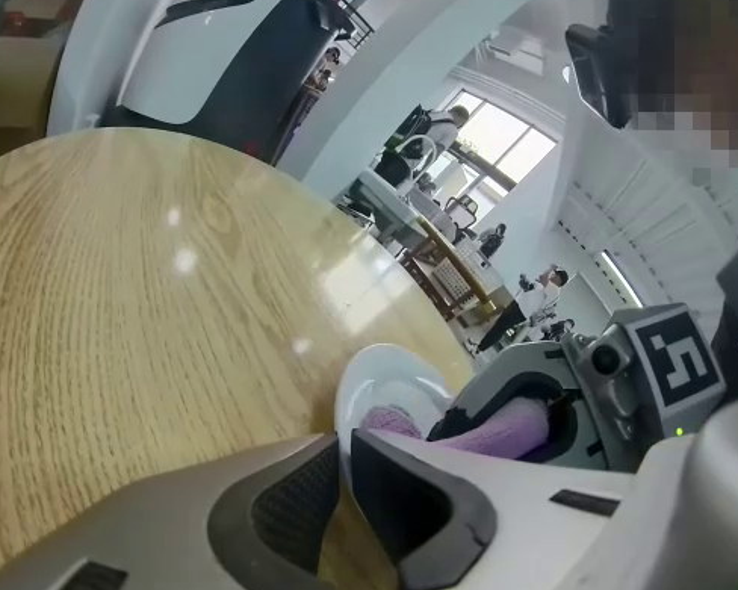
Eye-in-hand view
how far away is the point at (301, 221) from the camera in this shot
Around 283 mm.
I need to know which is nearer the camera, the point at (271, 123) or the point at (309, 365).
The point at (309, 365).
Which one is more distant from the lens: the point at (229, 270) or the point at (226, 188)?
The point at (226, 188).
